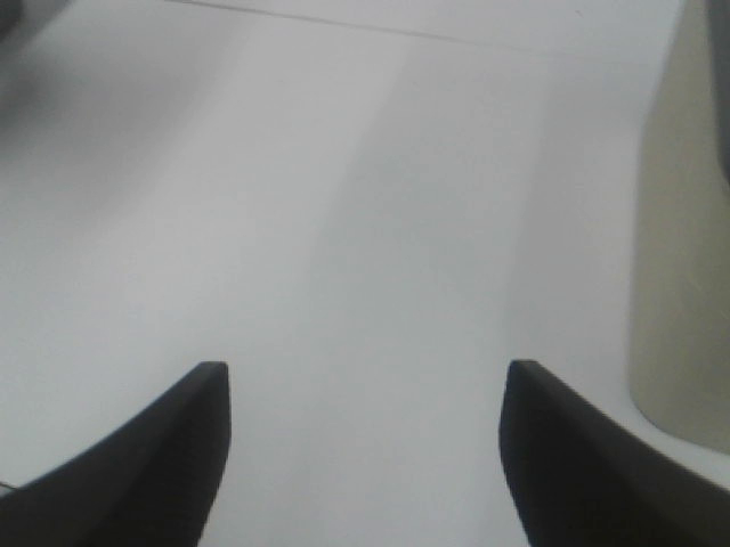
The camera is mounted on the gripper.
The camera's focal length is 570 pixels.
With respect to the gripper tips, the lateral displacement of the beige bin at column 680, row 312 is 18.6 centimetres to the right.
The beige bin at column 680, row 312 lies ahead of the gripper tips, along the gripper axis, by 19.4 centimetres.
